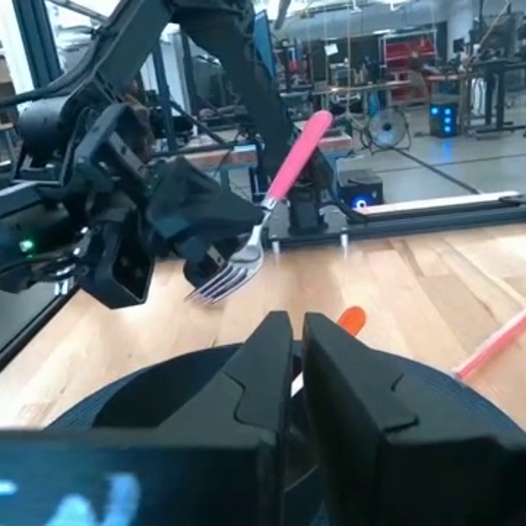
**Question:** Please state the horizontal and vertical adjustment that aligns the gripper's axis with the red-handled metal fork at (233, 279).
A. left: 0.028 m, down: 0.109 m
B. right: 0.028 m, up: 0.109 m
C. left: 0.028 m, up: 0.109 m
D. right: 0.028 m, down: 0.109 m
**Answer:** A.

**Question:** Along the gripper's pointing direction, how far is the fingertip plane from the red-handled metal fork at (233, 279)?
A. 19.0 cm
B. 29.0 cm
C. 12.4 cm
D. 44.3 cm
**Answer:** B.

